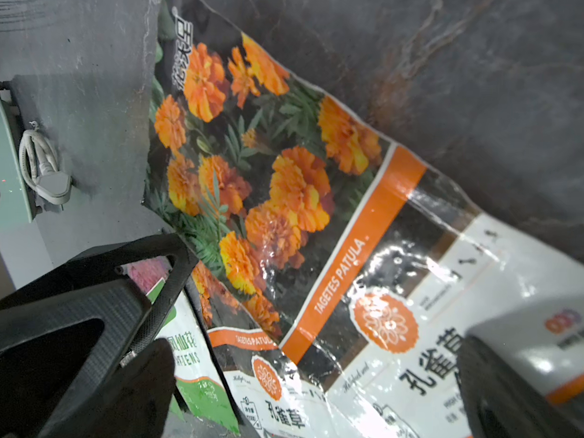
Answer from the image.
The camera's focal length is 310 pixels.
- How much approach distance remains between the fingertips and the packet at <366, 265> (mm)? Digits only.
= 16
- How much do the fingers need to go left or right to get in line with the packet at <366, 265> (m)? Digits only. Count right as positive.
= +0.015
